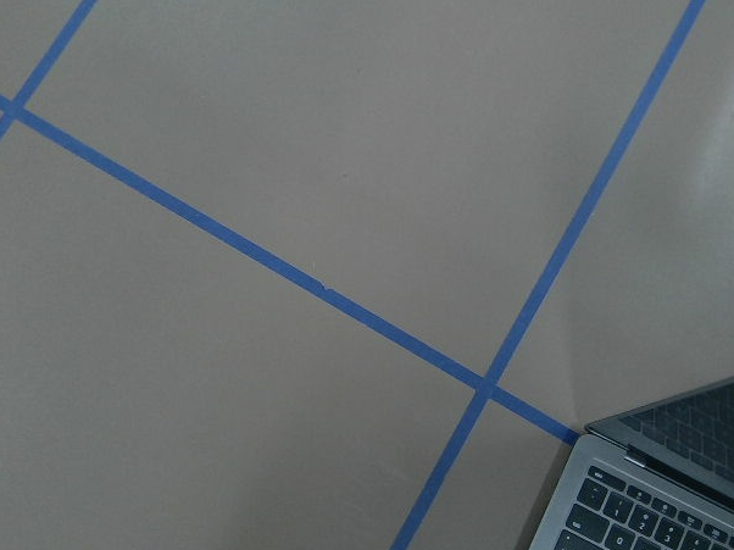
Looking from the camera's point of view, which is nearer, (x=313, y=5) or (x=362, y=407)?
(x=362, y=407)

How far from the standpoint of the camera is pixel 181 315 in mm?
406

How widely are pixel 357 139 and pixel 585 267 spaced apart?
7.52 inches

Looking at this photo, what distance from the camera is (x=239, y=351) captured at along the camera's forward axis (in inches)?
15.84

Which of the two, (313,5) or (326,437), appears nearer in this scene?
(326,437)

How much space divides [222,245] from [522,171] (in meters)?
0.226

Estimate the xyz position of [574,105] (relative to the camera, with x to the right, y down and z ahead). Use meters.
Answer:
(0.156, -0.127, 0.422)

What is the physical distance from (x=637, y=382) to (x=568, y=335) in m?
0.057

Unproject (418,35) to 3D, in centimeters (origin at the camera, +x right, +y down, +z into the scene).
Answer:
(3.9, -18.2, 42.9)

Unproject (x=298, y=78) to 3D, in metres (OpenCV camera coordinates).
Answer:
(-0.052, -0.148, 0.426)

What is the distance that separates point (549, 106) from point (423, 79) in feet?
0.315

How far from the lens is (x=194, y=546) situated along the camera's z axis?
1.270 feet

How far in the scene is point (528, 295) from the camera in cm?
40.5

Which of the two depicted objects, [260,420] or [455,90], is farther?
[455,90]

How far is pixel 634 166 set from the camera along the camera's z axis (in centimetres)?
41.6

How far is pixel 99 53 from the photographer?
1.407 ft

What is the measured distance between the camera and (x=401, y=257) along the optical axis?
40.9cm

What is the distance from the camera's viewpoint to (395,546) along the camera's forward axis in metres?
0.386

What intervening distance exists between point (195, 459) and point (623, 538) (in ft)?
0.971

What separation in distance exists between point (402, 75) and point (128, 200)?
0.732 feet

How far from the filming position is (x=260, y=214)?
414 mm
